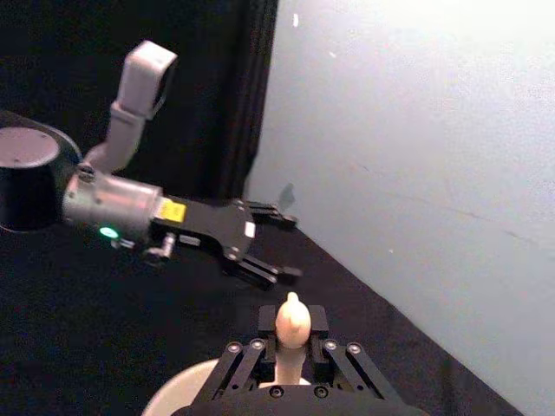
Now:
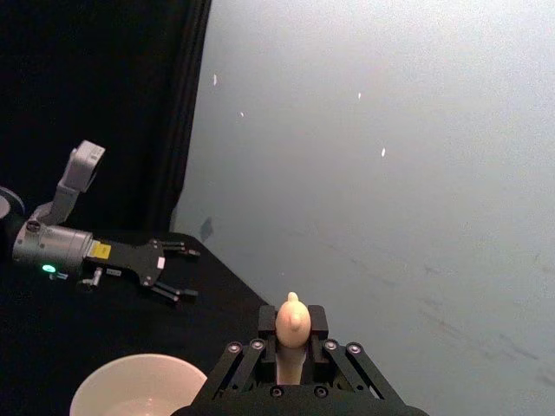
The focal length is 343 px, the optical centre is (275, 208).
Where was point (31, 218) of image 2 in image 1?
[83, 163]
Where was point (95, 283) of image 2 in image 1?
[166, 254]
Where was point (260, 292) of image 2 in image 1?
[358, 273]
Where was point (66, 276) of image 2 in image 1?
[131, 243]
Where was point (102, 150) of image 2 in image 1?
[172, 56]
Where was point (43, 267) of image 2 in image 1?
[102, 230]
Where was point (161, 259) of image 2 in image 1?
[250, 225]
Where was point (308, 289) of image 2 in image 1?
[431, 272]
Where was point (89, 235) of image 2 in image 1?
[157, 190]
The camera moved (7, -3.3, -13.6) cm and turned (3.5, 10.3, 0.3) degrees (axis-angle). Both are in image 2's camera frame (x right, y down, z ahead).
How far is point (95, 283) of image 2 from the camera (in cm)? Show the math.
Match in image 1: (166, 254)
Lens distortion: small
Without the rotation = (166, 254) rotated by (-3.5, -10.3, -0.3) degrees = (92, 281)
Disparity in x = 92 − 95 = -3 px, too small to triangulate
Estimated depth ≈ 41.4 cm
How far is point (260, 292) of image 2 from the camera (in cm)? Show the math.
Match in image 1: (358, 273)
Lens distortion: small
Without the rotation = (358, 273) rotated by (-3.5, -10.3, -0.3) degrees = (296, 293)
Disparity in x = 296 − 260 = 36 px
Pixels from centre = 296 − 275 = 21 px
Depth = (focal length × move right − pixels from centre × move ahead) ÷ disparity = (343 × 7 − 21 × (-13.6)) ÷ 36 = (2401 − (-285.6)) ÷ 36 = 2686.6 ÷ 36 = 74.6 cm
